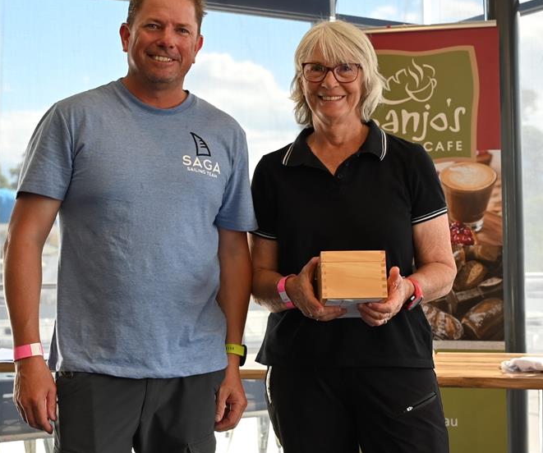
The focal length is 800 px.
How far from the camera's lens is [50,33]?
4.00 m

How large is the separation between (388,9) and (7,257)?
3327 mm

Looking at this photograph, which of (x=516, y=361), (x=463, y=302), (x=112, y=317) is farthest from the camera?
(x=463, y=302)

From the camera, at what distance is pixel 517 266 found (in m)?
4.22

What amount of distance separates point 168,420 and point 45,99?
2.70 meters

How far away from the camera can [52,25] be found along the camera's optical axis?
4.01 m

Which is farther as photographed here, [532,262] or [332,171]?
[532,262]

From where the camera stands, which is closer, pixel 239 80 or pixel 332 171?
pixel 332 171

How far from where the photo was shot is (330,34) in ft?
6.25

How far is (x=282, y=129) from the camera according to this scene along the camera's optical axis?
4509mm

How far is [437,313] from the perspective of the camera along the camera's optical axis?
3.87 meters

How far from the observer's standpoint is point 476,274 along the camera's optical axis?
3833mm

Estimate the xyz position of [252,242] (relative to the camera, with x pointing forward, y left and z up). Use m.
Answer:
(2.01, 0.05, -0.04)

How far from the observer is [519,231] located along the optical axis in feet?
13.9

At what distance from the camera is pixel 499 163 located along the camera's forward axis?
3.83 meters

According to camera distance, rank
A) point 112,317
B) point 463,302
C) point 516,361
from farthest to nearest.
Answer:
point 463,302 → point 516,361 → point 112,317

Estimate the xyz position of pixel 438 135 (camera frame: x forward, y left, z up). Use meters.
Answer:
(3.89, -0.81, 0.44)

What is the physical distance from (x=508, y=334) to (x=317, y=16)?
203 centimetres

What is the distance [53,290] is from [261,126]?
1441 millimetres

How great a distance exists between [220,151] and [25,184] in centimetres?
43

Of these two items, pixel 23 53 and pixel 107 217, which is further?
pixel 23 53

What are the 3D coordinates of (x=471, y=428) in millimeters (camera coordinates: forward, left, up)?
(3903, -974, -988)

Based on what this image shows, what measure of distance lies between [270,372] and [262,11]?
2.88 metres
